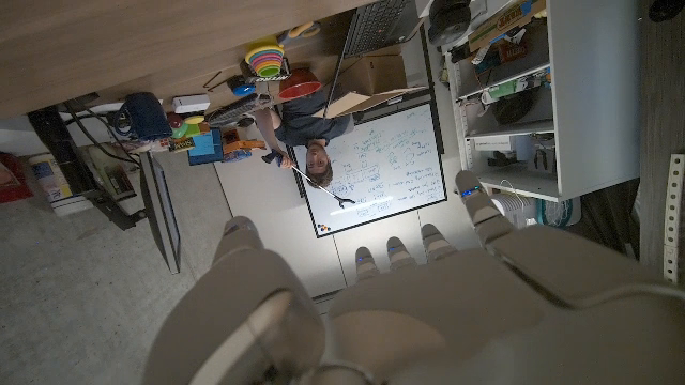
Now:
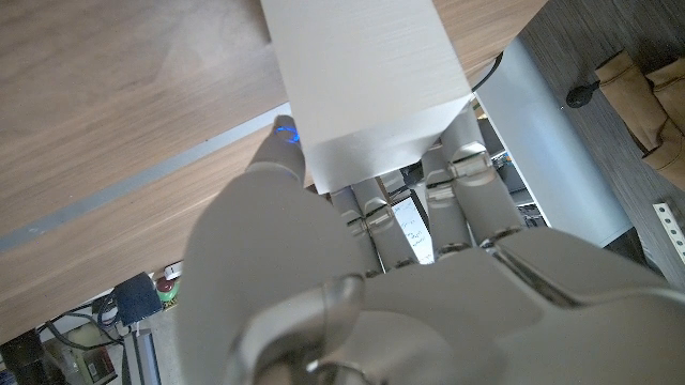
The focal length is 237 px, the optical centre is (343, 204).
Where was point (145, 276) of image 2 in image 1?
[153, 98]
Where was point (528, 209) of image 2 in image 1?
[544, 138]
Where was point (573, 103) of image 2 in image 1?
[655, 13]
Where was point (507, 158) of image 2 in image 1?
[548, 78]
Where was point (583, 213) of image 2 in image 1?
[598, 151]
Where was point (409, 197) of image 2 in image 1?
[427, 103]
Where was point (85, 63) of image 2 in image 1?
out of view
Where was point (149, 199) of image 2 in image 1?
out of view
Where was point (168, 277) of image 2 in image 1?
[177, 109]
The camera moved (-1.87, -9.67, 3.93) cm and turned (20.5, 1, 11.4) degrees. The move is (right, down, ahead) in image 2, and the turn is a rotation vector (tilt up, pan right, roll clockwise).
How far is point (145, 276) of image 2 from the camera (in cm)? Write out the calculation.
Same point in image 1: (153, 98)
Lens distortion: small, but non-square pixels can throw off triangulation
Estimated depth ≈ 63.4 cm
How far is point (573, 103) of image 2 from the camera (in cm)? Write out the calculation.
Same point in image 1: (655, 13)
Lens distortion: small, but non-square pixels can throw off triangulation
Estimated depth ≈ 112.4 cm
